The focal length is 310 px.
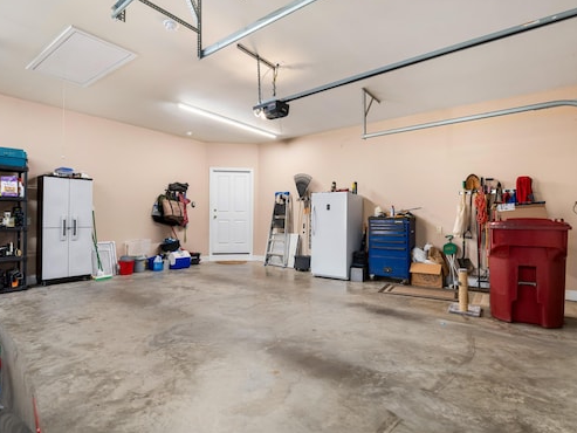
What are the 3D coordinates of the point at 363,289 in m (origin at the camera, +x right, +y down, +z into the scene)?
(1.19, 1.17, 4.88)

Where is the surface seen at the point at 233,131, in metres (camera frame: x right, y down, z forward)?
(-1.21, -1.86, 6.71)

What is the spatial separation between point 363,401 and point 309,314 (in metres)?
1.71

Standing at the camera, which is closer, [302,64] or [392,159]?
[302,64]

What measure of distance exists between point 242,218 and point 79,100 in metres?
4.13

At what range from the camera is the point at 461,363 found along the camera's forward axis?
94.4 inches

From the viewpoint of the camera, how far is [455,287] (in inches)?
191

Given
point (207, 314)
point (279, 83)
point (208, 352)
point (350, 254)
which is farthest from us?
point (350, 254)

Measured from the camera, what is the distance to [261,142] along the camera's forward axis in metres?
7.70

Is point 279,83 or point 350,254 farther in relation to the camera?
point 350,254

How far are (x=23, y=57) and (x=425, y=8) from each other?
4.54 metres

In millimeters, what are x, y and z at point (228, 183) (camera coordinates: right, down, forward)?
(-1528, -844, 7778)

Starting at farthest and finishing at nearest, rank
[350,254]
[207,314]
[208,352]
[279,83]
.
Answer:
[350,254] → [279,83] → [207,314] → [208,352]

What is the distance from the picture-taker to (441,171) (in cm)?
533

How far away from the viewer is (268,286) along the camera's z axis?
16.5 ft

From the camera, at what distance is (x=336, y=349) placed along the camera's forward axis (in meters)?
2.63

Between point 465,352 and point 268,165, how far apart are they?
5.98 m

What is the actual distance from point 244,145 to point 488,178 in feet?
17.6

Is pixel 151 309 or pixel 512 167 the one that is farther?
pixel 512 167

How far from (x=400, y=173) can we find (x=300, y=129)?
90.4 inches

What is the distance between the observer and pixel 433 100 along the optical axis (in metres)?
4.87

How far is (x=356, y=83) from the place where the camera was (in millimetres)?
4277

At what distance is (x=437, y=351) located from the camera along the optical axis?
2607 mm
